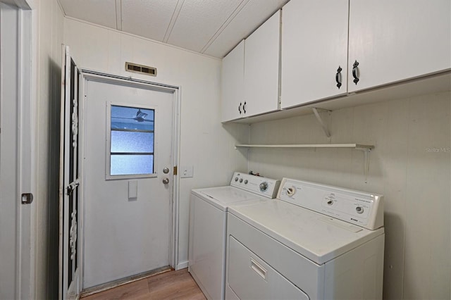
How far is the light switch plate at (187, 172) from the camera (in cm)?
212.7
